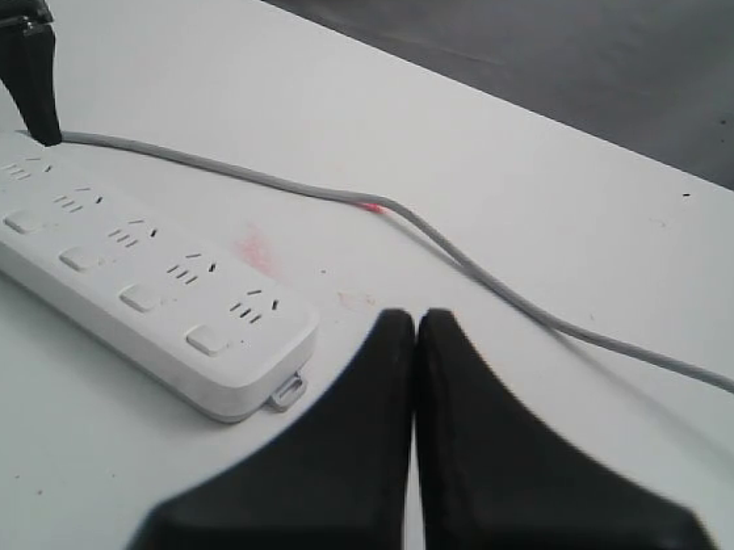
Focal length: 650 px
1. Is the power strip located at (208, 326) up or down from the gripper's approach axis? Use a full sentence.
To aim directly at the power strip located at (208, 326), the end effector must shift, in its own frame, down.
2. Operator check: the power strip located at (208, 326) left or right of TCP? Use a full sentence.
Relative to the end effector, the power strip falls on the left.
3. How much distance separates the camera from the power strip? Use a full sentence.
The power strip lies at roughly 30.5 centimeters from the camera.
